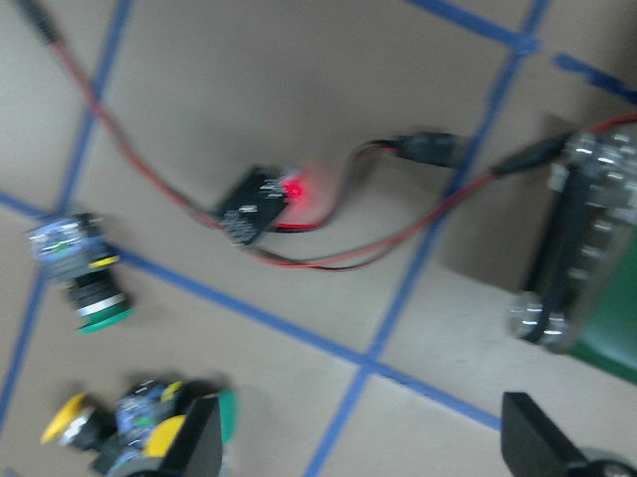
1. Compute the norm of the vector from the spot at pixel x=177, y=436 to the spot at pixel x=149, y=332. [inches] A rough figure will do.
Around 9 in.
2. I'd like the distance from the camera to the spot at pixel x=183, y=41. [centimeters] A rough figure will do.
I'd say 31 cm.
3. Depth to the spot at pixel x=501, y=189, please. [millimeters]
The spot at pixel x=501, y=189 sits about 305 mm away.
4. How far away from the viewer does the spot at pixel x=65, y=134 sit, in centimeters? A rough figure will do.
The camera is 33 cm from the spot at pixel x=65, y=134.
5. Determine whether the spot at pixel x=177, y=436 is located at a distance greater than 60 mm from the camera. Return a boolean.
True
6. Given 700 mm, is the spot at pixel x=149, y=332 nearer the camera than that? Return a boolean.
True
